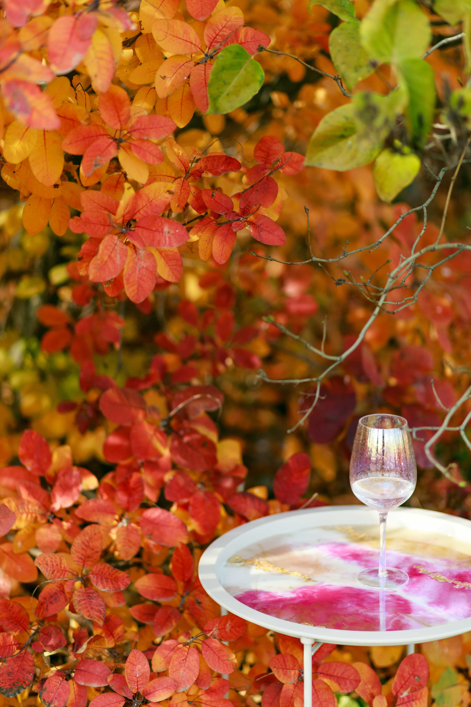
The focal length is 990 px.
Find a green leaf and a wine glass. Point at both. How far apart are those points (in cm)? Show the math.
Green leaf: at (351, 133), depth ≈ 91.3 cm
Wine glass: at (383, 483), depth ≈ 117.1 cm
Difference across the image ≈ 36.1 cm
Depth difference = 117.1 - 91.3 = 25.8 cm
Straight-line distance = √(difference across the image² + depth difference²) = √(36.1² + 25.8²) = 44.4 cm
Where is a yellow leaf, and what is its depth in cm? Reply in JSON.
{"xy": [99, 61], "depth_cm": 89.8}
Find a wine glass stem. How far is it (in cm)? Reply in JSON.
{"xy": [383, 545], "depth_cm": 116.5}
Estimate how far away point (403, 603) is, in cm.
111.8
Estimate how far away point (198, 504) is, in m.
1.36
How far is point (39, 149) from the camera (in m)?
1.04
